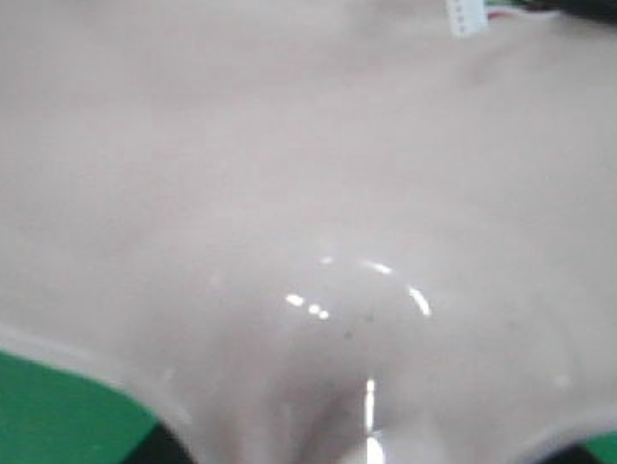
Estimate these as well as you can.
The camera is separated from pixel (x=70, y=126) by 12.4 centimetres.
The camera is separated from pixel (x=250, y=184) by 13.0 centimetres.
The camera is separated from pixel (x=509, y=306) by 12.1 centimetres.
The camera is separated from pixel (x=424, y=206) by 12.8 centimetres.
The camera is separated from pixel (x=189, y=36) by 12.9 centimetres.
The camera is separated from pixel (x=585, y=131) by 12.3 centimetres.
